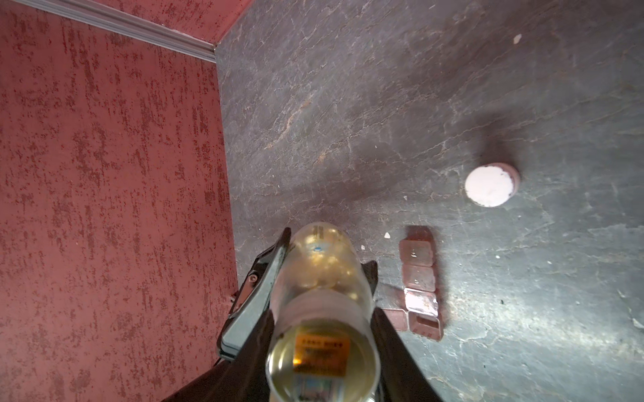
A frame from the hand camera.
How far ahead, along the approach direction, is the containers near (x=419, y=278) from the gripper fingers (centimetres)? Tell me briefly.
14.2 cm more.

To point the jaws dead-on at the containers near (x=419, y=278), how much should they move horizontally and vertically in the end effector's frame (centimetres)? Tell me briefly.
You'd move 12.7 cm right and 12.3 cm down.

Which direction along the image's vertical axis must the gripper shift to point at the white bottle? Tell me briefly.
Head up to aim at the white bottle.

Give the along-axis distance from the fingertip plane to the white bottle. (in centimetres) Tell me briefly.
I'd say 10.1 cm.

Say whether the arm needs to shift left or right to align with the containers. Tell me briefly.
Right!

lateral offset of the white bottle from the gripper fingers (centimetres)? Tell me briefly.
From here, 13.9 cm right.

